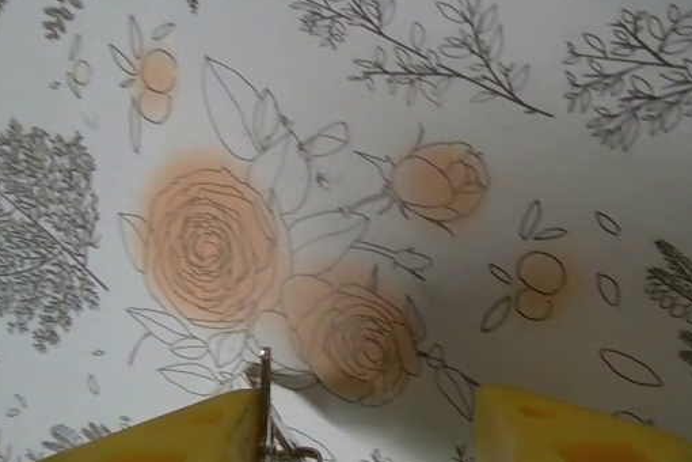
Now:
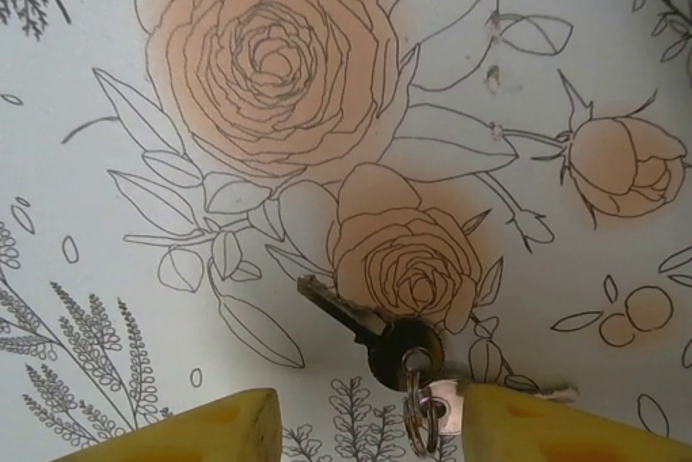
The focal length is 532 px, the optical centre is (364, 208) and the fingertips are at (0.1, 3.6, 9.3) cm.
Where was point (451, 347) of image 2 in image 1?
[421, 387]
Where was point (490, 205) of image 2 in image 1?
[375, 262]
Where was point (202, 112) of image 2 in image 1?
[187, 301]
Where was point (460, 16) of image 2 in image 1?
[283, 159]
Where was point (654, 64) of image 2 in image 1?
[406, 109]
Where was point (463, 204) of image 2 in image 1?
[358, 271]
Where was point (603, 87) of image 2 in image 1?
[387, 143]
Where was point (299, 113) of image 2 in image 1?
[234, 271]
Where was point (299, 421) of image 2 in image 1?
out of view
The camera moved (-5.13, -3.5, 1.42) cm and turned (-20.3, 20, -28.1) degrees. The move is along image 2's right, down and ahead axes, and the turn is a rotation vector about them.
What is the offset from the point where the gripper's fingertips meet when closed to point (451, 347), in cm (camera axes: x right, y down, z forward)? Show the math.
In image 1: (421, 387)
Lens distortion: small
With the camera's turn undone = (421, 387) rotated by (20.3, -20, 28.1) degrees = (194, 161)
Parallax in x = 194 − 451 = -257 px
Pixels from centre = 194 − 364 = -170 px
Depth = (focal length × move right − pixels from centre × move ahead) / parallax = (532 × (-5.13) − (-170) × 1.42) / (-257) = (-2729.16 − (-241.4)) / (-257) = -2487.76 / (-257) = 9.7 cm
Right of the camera = (x − centre x) × depth / focal length = (451 − 364) × 9.7 / 532 = 1.6 cm
Down from the camera = (y − centre y) × depth / focal length = (347 − 208) × 9.7 / 532 = 2.5 cm
From the fingertips = (right, down, depth) − fingertips = (1.6, 2.5, 9.7) − (0.1, 3.6, 9.3) = (1.5, -1.1, 0.4) cm
Would the fingertips close on that exact spot? maybe
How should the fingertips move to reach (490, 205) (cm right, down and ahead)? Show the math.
In image 1: (375, 262)
Lens distortion: small
With the camera's turn undone = (375, 262) rotated by (20.3, -20, 28.1) degrees = (205, 24)
Parallax in x = 205 − 490 = -285 px
Pixels from centre = 205 − 364 = -159 px
Depth = (focal length × move right − pixels from centre × move ahead) / parallax = (532 × (-5.13) − (-159) × 1.42) / (-285) = (-2729.16 − (-225.78)) / (-285) = -2503.38 / (-285) = 8.8 cm
Right of the camera = (x − centre x) × depth / focal length = (490 − 364) × 8.8 / 532 = 2.1 cm
Down from the camera = (y − centre y) × depth / focal length = (205 − 208) × 8.8 / 532 = 0.0 cm
From the fingertips = (right, down, depth) − fingertips = (2.1, 0.0, 8.8) − (0.1, 3.6, 9.3) = (2.0, -3.6, -0.5) cm
Would the fingertips close on that exact spot? no
